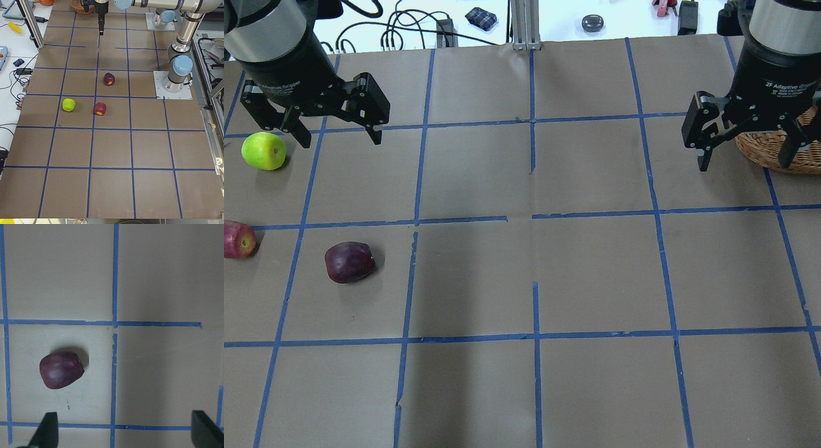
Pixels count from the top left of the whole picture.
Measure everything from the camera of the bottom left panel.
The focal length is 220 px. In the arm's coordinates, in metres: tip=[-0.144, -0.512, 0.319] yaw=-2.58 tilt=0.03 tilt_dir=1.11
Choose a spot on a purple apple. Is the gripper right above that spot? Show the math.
Purple apple: pixel (61, 370)
Going straight down, the gripper lands at: (115, 345)
Error right in the image ~ -0.109 m
Error up in the image ~ -0.042 m
Image right, in the arm's axes = (cos(yaw), sin(yaw)) = (cos(-2.58), sin(-2.58)) = (-0.846, -0.533)
Image up, in the arm's axes = (-sin(yaw), cos(yaw)) = (0.533, -0.846)
Move = error right * image right + error up * image up = -0.109 * (-0.846, -0.533) + (-0.042) * (0.533, -0.846) = (0.070, 0.094) m
Target = tip + move = (-0.144, -0.512) + (0.070, 0.094) = (-0.074, -0.418) m
Length of the move = sqrt(0.070**2 + 0.094**2) = 0.117 m
Lined up (within 0.02 m)? 0.117 >= 0.02, so no
